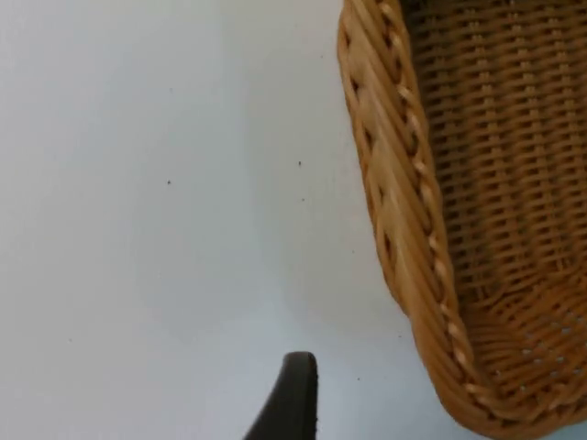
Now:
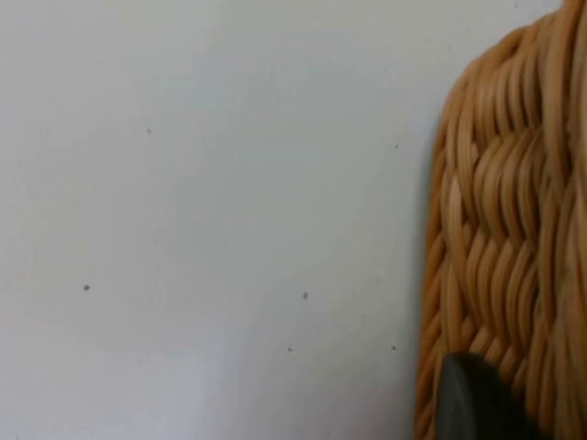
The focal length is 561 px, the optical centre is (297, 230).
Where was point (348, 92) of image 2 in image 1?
[295, 20]
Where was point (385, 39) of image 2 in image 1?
out of view
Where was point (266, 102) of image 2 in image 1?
[245, 42]
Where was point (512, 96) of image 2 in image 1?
out of view
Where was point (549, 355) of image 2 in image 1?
on the gripper
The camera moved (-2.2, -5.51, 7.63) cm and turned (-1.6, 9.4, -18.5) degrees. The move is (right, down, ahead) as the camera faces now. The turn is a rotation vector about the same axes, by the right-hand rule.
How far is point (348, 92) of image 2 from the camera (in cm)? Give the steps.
Match in image 1: (295, 20)
Lens distortion: small
Corrected for the turn = (295, 20) rotated by (1.6, -9.4, 18.5) degrees = (274, -3)
Parallax in y = -3 - 92 = -95 px
Pixels from centre = -3 - 230 = -233 px
Depth = (focal length * move down - pixels from centre * move ahead) / parallax = (561 * (-5.51) - (-233) * 7.63) / (-95) = (-3091.11 - (-1777.79)) / (-95) = -1313.32 / (-95) = 13.8 cm
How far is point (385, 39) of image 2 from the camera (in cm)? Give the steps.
Match in image 1: out of view, so can't triangulate
Depth by eye: about 14.6 cm
